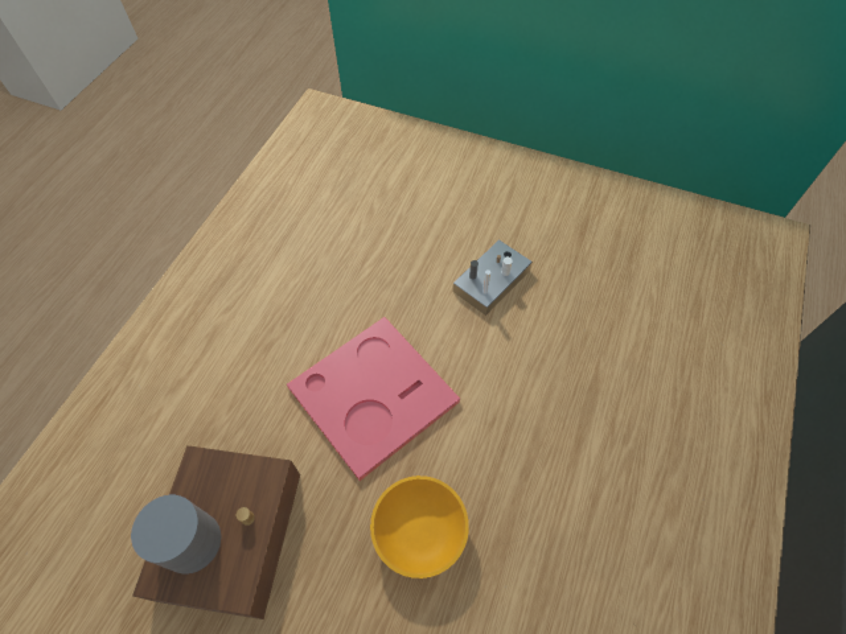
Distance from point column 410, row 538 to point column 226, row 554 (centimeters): 15.6
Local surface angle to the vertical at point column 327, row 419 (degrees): 90
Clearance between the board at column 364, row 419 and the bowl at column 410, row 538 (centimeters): 3.3
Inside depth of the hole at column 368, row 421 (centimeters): 0.5
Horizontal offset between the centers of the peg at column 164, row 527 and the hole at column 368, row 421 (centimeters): 18.1
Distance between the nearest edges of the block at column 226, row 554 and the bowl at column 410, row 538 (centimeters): 7.8
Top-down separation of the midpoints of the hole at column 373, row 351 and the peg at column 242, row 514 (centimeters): 20.1
